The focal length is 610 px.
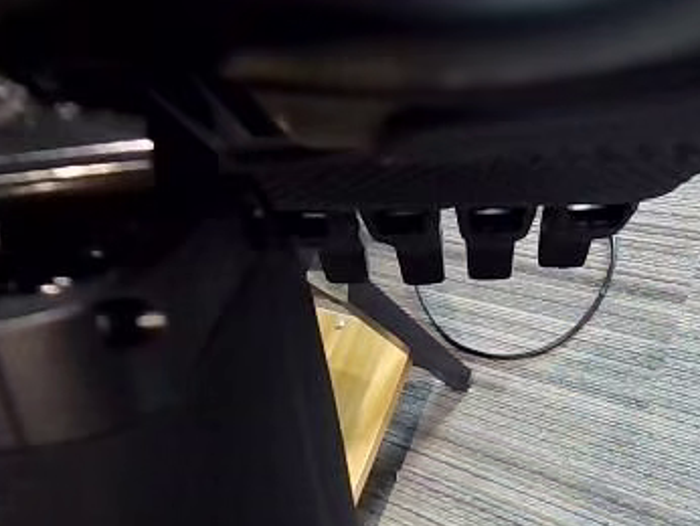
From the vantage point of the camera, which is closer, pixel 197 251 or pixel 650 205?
pixel 197 251

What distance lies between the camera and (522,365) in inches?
24.33

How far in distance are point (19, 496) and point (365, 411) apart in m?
0.540

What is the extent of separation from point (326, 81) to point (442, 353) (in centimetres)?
56.0

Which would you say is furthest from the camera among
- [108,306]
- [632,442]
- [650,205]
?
[650,205]

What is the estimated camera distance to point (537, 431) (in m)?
0.579

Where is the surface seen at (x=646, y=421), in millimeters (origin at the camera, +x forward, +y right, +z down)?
(530, 277, 147)

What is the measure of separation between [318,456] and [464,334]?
0.624m

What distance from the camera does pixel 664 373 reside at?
1.777 ft

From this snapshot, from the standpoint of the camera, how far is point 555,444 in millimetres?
564

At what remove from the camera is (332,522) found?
0.063 meters

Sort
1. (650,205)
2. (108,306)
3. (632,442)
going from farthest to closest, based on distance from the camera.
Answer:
(650,205), (632,442), (108,306)

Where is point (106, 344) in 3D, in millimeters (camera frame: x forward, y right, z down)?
(43, -16, 6)

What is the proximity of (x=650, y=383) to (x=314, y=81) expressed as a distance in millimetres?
586

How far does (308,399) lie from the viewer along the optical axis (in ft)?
0.205

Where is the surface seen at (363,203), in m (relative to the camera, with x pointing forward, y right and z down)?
(0.067, 0.001, -0.006)

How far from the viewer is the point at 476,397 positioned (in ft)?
2.064

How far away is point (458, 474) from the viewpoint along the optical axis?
0.602 m

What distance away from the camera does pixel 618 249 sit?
61.9 centimetres

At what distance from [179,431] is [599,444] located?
0.579 meters

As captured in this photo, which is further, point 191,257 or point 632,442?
point 632,442

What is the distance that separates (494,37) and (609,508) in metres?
0.575

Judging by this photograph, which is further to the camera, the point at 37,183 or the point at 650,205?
the point at 650,205
